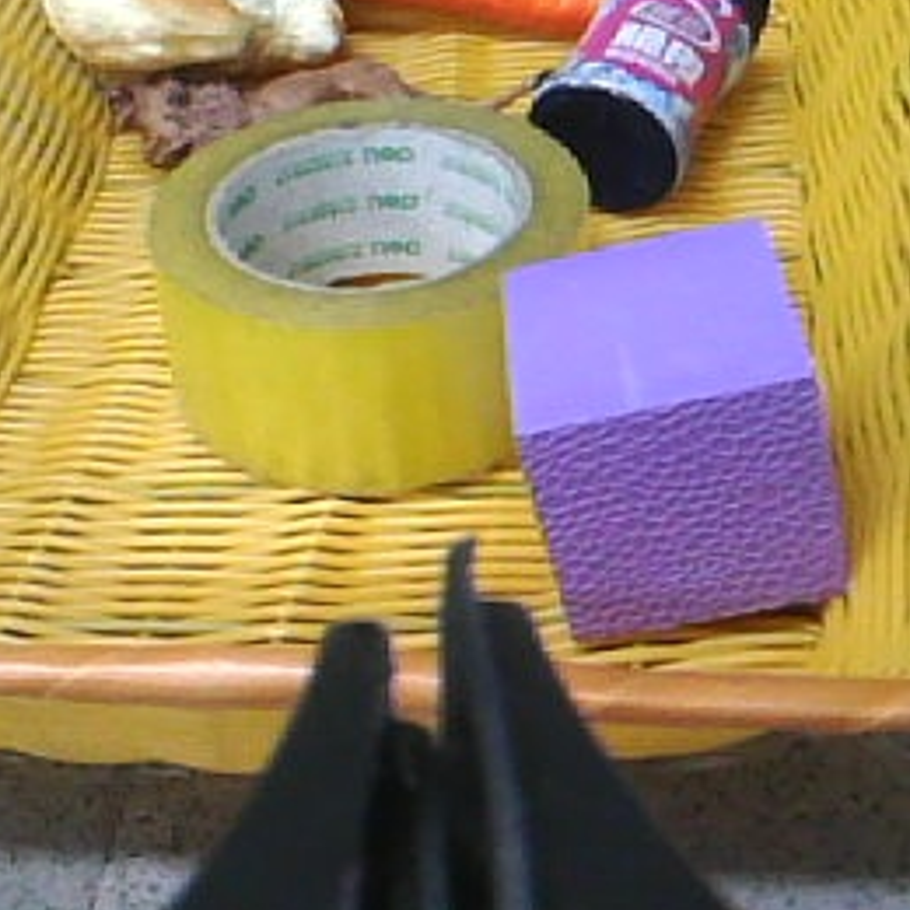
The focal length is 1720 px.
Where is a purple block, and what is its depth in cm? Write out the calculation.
Location: (670, 421)
Edges: (638, 243), (706, 619)
Apparent size = √((706 - 638)² + (619 - 243)²) = 382 px
Physical size ≈ 7.9 cm
Depth = focal length · physical size / apparent size = 1720 · 7.9 / 382 = 35.6 cm
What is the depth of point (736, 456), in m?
0.336
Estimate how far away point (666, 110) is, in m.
0.479
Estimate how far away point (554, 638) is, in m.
0.370
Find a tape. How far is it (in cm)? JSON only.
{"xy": [334, 246], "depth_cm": 47.7}
